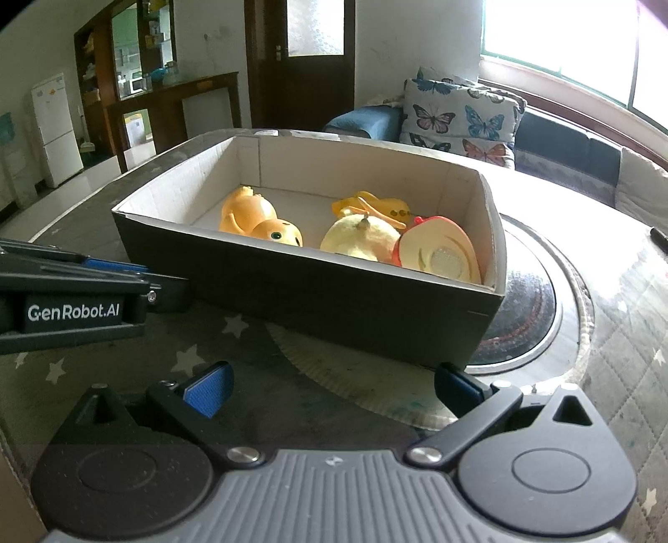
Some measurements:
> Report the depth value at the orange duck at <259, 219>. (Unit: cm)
23.1cm.
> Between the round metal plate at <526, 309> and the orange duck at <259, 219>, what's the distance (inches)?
9.2in.
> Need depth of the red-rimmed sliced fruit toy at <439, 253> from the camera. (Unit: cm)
17.6cm.
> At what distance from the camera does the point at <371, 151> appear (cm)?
29.7cm.
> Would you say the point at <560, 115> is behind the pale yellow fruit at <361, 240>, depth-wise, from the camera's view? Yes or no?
Yes.
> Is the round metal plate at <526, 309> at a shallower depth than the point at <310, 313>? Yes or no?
No.
